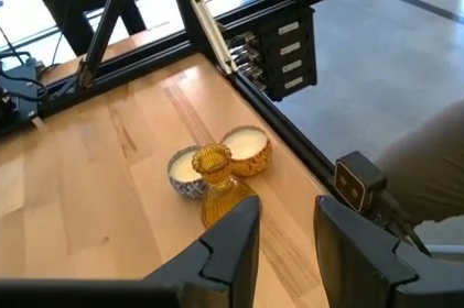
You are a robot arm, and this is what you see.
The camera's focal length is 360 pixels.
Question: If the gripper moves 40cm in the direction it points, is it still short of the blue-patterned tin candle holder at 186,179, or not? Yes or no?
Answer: No

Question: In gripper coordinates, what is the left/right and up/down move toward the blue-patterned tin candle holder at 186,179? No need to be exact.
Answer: 3in to the left, 5in down

